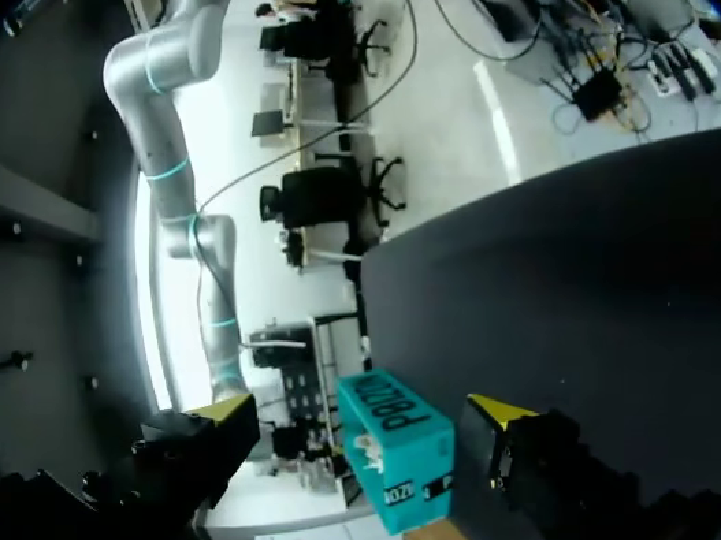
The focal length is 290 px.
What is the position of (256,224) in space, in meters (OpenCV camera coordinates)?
(-1.149, -0.513, 3.041)

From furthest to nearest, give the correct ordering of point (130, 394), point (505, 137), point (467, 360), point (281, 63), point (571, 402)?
1. point (281, 63)
2. point (130, 394)
3. point (505, 137)
4. point (467, 360)
5. point (571, 402)

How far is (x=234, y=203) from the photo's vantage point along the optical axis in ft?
9.79

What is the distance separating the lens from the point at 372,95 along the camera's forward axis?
2.58 meters

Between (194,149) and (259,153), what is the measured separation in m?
0.83

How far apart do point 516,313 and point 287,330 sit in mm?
2568

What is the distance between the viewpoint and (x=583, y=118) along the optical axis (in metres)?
0.69

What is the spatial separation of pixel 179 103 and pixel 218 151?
1.08 metres

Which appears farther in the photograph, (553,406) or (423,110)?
(423,110)

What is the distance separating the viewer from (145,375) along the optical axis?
2.16 meters

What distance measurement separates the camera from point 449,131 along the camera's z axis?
1566mm

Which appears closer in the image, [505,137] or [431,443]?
[431,443]

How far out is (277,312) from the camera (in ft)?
9.98

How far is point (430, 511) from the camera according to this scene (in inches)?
18.35

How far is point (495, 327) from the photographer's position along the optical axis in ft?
1.25

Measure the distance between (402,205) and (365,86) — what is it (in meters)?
1.59

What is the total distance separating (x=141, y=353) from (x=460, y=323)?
2976mm

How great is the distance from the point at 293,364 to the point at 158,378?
150.9 cm

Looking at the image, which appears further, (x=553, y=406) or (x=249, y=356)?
(x=249, y=356)

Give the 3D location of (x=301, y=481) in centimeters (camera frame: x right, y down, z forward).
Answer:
(-76.4, 266.9, 288.9)

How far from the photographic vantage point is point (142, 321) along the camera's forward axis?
7.335 feet

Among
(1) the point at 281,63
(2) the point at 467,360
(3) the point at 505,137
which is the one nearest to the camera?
(2) the point at 467,360

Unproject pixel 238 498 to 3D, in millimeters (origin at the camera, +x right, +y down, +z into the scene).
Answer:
(-1631, 2956, 2656)
